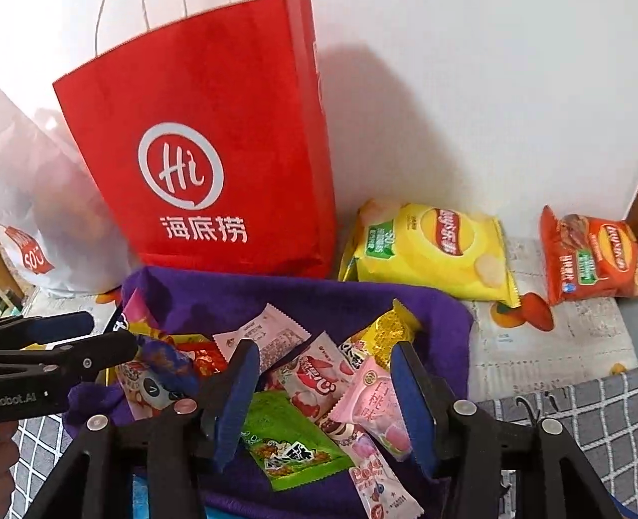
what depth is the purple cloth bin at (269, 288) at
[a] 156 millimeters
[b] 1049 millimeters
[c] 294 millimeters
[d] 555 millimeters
c
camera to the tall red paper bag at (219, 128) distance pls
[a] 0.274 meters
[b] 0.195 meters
b
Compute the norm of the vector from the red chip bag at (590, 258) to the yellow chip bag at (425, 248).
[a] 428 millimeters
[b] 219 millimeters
b
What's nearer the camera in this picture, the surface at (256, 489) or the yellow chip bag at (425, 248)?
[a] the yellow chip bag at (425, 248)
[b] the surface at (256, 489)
b
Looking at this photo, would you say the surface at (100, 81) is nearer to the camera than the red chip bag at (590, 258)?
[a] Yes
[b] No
a
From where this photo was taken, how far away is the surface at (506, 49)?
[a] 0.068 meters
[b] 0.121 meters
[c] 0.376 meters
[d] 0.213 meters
d
